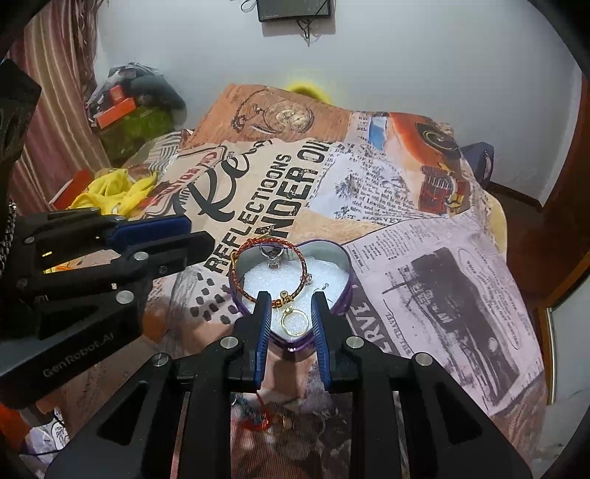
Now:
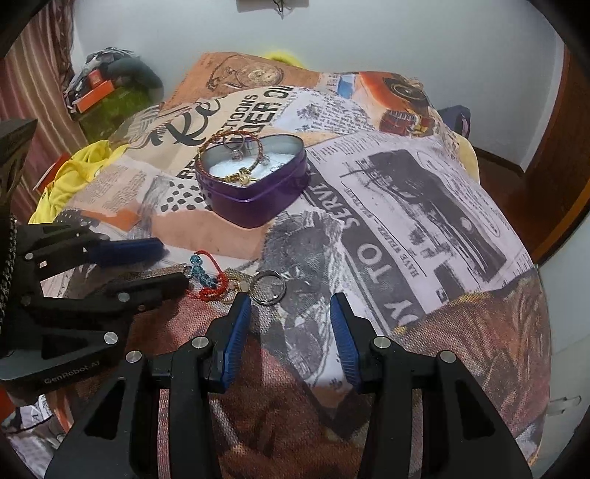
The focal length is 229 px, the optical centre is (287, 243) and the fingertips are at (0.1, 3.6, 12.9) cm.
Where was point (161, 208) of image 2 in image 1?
[191, 311]
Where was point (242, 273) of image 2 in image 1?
[284, 408]
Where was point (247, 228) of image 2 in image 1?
[288, 361]
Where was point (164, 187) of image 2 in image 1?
[192, 281]
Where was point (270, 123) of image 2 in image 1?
[306, 202]
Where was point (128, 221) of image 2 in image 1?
[158, 330]
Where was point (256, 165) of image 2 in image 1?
[299, 291]
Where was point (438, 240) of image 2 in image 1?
[464, 373]
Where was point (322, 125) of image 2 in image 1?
[361, 205]
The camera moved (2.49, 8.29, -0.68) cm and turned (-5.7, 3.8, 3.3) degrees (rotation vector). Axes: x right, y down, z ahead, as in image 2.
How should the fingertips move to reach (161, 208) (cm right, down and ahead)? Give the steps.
Same point in image 1: (191, 311)
Lens distortion: too large to triangulate
Depth ~ 19.5 cm
Right of the camera ~ -12.2 cm
Down from the camera ~ -3.4 cm
Offset = (right, down, depth) - fingertips = (-12.2, -3.4, 19.5) - (0.1, 3.6, 12.9) = (-12.3, -7.0, 6.6) cm
Between the fingers? no
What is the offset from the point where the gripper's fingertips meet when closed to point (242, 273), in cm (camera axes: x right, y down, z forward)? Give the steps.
Same point in image 1: (284, 408)
Lens distortion: too large to triangulate
Depth ~ 14.6 cm
Right of the camera ~ -3.0 cm
Down from the camera ~ 2.0 cm
Offset = (right, down, depth) - fingertips = (-3.0, 2.0, 14.6) - (0.1, 3.6, 12.9) = (-3.1, -1.6, 1.7) cm
Between the fingers? no
